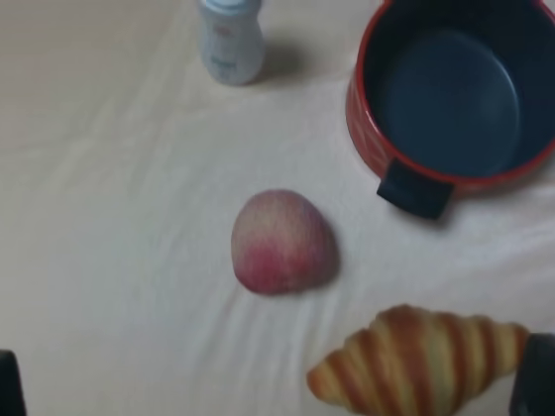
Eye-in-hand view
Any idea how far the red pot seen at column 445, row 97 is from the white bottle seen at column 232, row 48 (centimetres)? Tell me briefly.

~17 cm

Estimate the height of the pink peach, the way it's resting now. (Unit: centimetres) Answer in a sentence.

I'd say 7 cm.

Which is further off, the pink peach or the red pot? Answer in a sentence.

The red pot is the more distant one.

